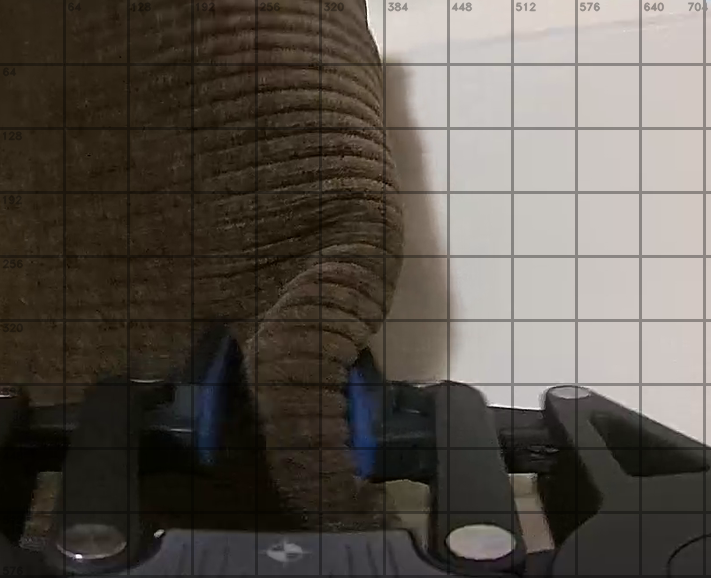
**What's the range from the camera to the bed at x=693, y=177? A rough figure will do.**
around 237 mm

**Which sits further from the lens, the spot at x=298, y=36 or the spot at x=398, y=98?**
the spot at x=398, y=98

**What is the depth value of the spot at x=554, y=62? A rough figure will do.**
around 266 mm

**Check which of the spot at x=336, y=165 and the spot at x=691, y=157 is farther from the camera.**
the spot at x=691, y=157

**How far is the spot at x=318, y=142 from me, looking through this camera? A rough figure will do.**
around 151 mm

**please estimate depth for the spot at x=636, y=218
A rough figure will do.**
around 235 mm

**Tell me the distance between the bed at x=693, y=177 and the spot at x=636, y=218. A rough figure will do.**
around 33 mm

